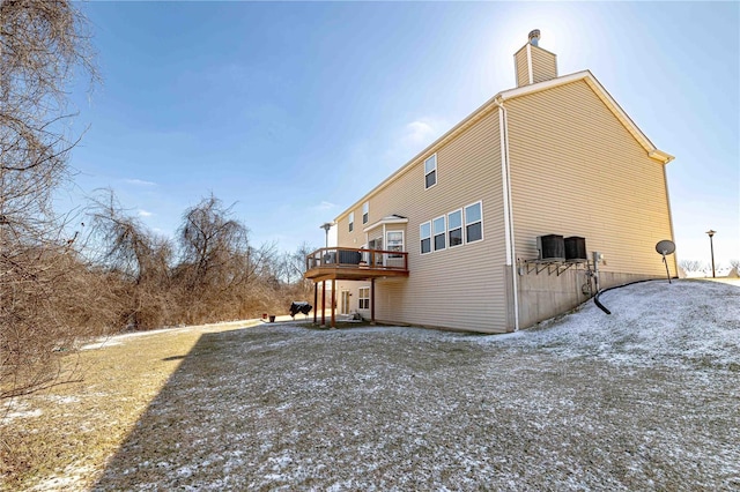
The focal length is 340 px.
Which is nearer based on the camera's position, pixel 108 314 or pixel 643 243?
pixel 108 314

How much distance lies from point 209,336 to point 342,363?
307 inches

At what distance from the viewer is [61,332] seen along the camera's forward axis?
371 centimetres

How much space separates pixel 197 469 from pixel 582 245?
32.7 feet

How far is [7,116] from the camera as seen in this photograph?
2480mm

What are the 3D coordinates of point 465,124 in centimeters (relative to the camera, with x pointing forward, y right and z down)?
(1080, 303, -388)

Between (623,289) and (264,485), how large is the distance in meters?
10.9

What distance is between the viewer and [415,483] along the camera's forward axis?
2.45 meters

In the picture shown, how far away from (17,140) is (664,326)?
32.1 ft

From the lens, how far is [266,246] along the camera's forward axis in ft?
79.5

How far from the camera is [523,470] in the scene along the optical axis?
2.59m

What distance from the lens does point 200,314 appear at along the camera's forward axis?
19266 millimetres

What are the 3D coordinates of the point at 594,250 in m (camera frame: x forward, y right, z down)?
(10.56, 6.99, 0.13)

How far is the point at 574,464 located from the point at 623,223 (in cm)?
1155

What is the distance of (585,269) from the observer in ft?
33.6

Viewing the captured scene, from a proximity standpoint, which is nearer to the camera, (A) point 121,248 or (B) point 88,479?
(B) point 88,479

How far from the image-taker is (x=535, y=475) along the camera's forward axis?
8.27 feet

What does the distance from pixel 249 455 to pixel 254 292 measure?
20.2 metres

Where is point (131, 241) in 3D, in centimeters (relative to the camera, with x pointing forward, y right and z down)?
(1755, -1233, -21)

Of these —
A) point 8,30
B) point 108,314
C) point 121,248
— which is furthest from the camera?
point 121,248

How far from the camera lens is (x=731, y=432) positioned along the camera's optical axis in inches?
121

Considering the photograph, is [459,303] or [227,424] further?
[459,303]

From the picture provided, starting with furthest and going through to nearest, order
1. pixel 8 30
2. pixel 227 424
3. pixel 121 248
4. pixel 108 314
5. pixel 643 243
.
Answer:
pixel 121 248 → pixel 643 243 → pixel 108 314 → pixel 227 424 → pixel 8 30
